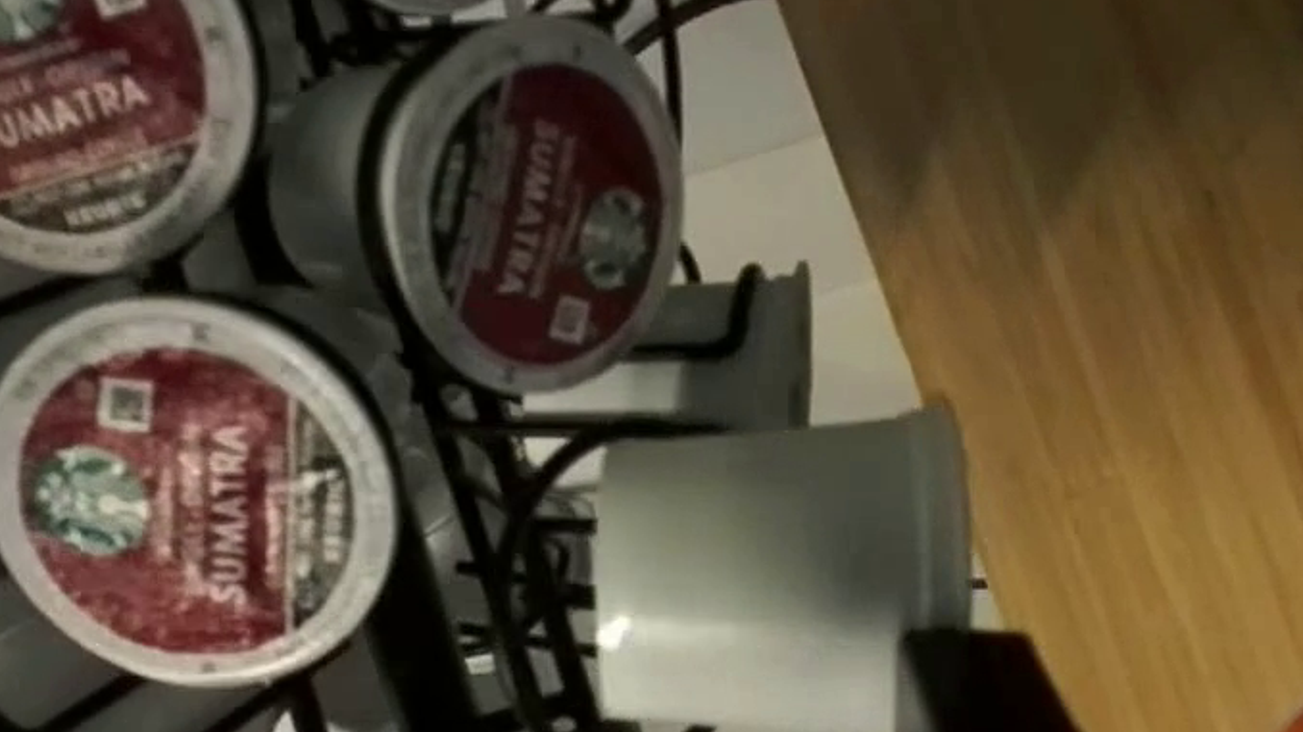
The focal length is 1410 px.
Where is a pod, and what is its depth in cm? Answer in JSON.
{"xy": [187, 460], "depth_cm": 17.5}
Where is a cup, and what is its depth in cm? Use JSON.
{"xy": [785, 536], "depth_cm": 17.7}
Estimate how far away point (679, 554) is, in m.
0.182
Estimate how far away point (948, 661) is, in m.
0.157
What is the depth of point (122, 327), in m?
0.173
